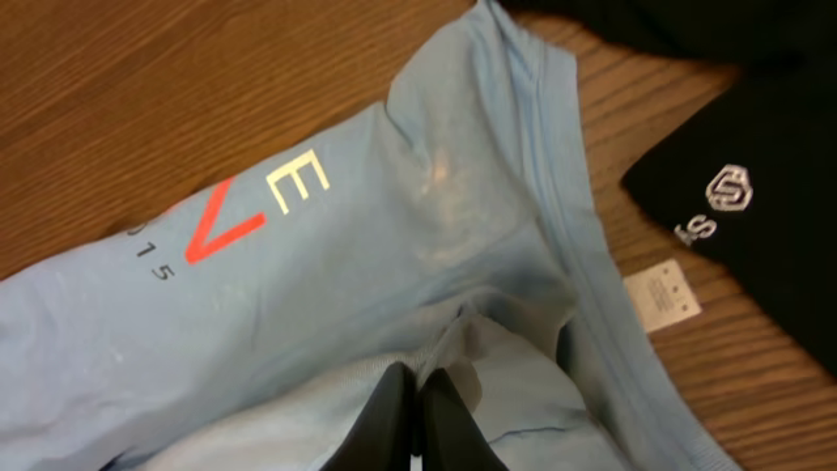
Query: To put the white logo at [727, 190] dead centre, is aiming the camera a bit more to the right the correct fix?
Result: Yes.
Query: Would the NumPy slice img[:, img.shape[1] // 2:] include the white logo?
Result: Yes.
